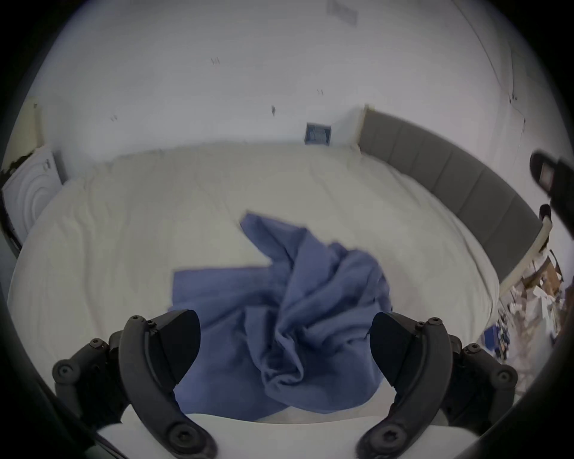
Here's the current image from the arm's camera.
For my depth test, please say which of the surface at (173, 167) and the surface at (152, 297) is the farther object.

the surface at (173, 167)

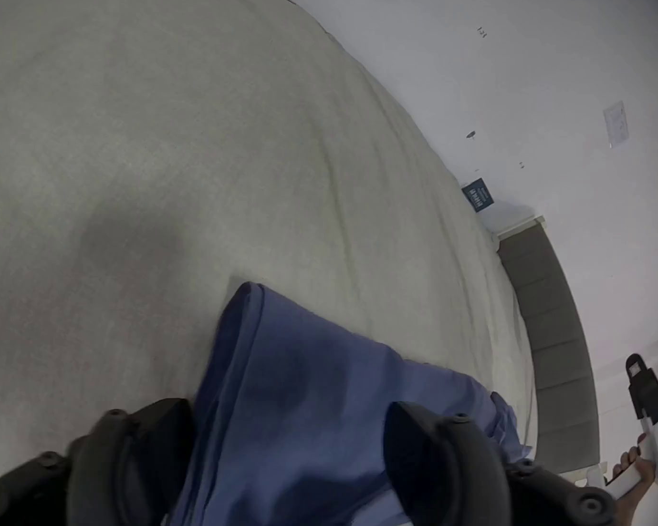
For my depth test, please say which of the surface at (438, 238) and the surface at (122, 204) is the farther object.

the surface at (438, 238)

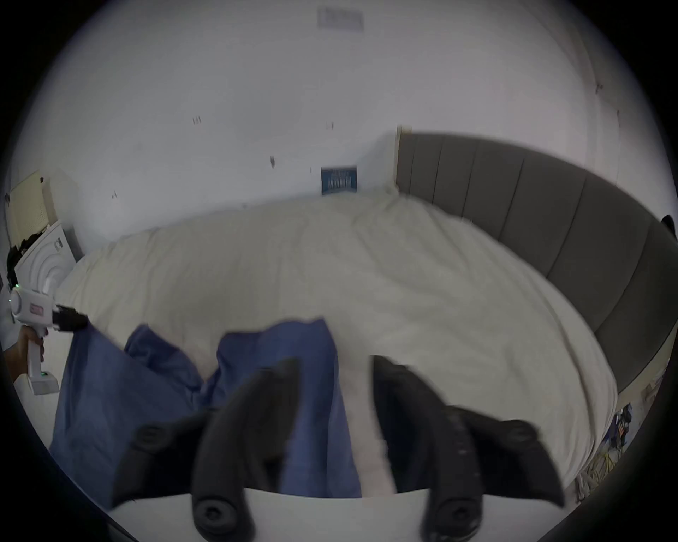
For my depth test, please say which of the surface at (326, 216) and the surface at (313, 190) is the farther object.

the surface at (313, 190)

